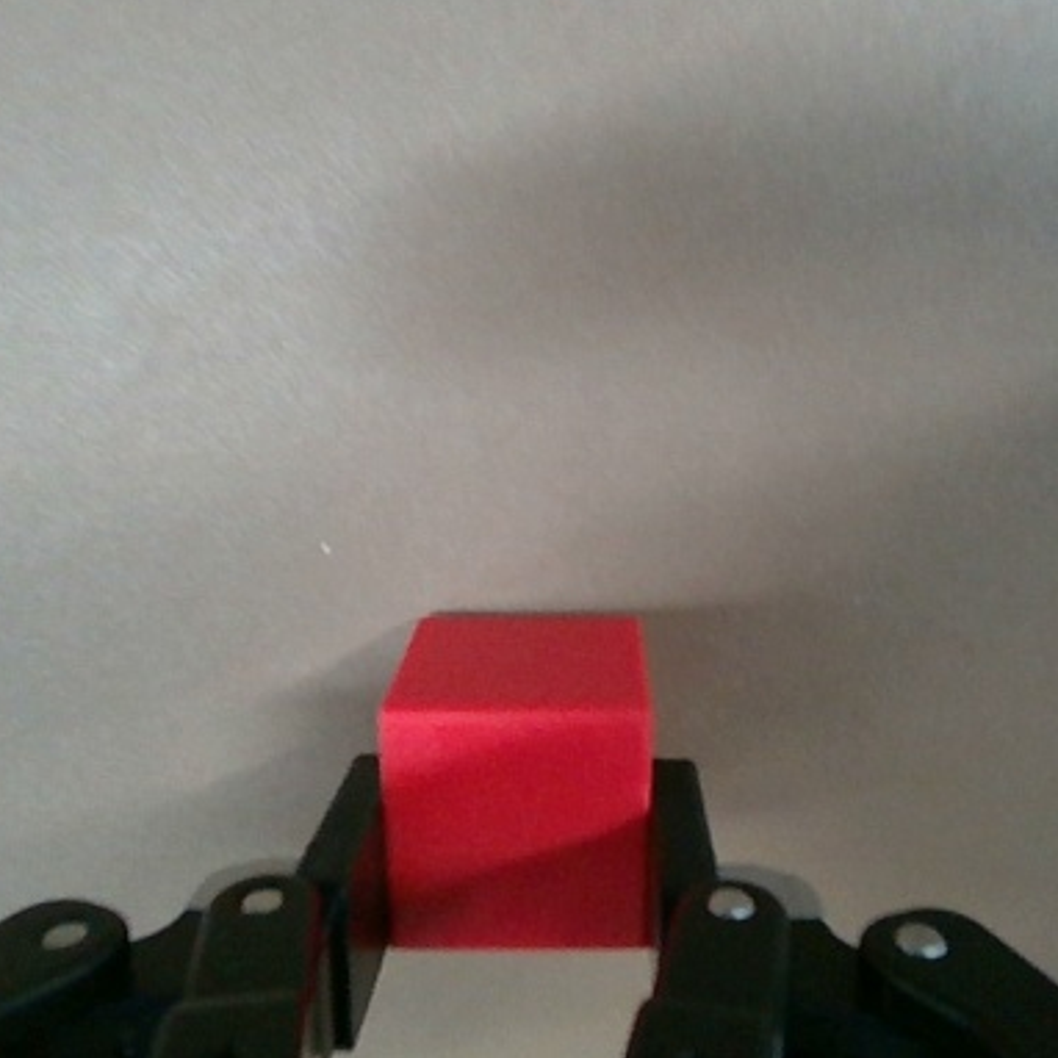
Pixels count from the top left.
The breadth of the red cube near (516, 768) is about 3.5 cm.
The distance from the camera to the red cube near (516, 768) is 14.0 cm.
